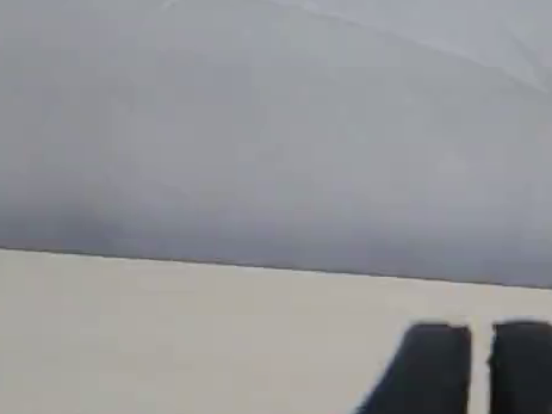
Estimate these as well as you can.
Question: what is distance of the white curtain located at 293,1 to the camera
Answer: Its depth is about 27.3 inches.

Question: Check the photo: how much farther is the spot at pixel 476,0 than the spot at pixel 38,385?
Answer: Depth difference is 3.5 inches.

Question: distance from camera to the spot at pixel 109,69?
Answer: I'd say 28.8 inches.

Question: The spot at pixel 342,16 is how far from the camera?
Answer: Its depth is about 27.2 inches.

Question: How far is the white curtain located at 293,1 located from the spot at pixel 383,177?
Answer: Just about 5.2 inches.

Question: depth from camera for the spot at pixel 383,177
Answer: Maybe 28.7 inches.

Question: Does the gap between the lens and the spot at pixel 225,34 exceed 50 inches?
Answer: No

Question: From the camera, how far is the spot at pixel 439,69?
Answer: Estimated at 27.3 inches.

